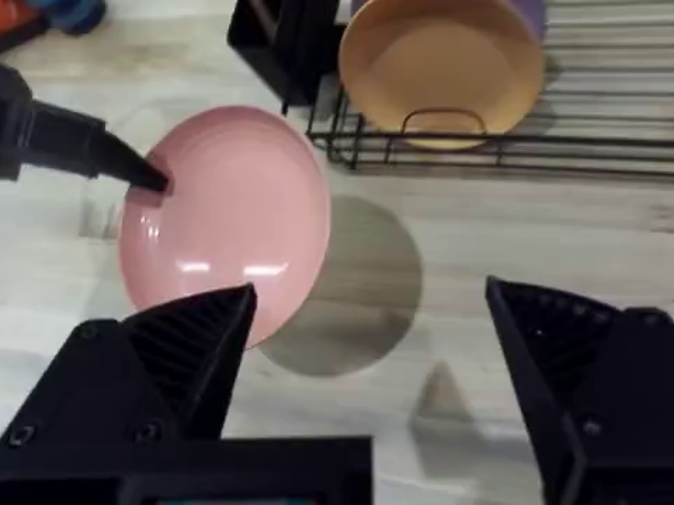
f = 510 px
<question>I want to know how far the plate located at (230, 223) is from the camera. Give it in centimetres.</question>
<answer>Approximately 38.1 centimetres</answer>
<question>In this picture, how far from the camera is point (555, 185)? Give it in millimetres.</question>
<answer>Approximately 473 millimetres</answer>
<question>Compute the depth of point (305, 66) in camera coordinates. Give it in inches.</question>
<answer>Approximately 20.1 inches</answer>
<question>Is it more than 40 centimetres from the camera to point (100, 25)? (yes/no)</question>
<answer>Yes</answer>
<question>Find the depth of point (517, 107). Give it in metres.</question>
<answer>Approximately 0.453 metres</answer>
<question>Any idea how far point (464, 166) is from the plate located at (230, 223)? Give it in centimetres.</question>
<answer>Approximately 24.8 centimetres</answer>
